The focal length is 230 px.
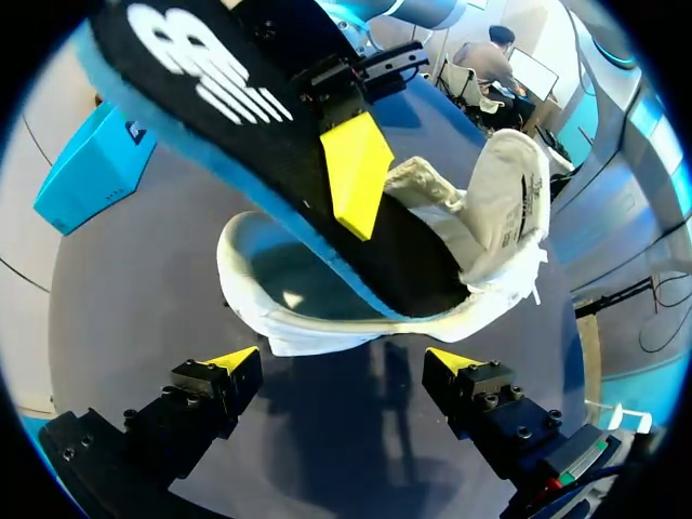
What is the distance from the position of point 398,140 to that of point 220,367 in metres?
0.344

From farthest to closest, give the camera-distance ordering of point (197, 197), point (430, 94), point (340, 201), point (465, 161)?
point (430, 94), point (465, 161), point (197, 197), point (340, 201)

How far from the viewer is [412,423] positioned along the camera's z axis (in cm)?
16.2

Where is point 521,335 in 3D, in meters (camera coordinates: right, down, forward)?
(0.204, 0.081, 0.195)

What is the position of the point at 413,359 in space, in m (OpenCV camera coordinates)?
(0.062, 0.084, 0.186)

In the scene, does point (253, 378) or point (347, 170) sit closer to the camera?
point (347, 170)

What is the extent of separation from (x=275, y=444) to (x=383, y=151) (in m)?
0.224

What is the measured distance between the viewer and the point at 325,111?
81mm

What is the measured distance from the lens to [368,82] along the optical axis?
98mm

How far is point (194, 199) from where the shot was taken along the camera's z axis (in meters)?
0.239

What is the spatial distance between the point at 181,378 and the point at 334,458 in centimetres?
16.3

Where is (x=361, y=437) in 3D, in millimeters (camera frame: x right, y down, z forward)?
(15, 149, 156)

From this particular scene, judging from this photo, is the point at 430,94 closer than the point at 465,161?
No

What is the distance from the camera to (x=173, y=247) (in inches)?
8.40

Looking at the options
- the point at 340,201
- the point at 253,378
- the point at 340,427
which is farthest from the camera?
the point at 340,427

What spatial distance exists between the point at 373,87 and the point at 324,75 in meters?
0.031

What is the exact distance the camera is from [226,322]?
18.8cm

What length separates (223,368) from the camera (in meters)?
0.074

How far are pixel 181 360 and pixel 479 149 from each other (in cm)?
51.8

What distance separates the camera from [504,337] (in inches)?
7.64

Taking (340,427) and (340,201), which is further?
(340,427)

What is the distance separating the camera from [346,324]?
0.114m

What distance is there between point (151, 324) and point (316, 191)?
0.247 m
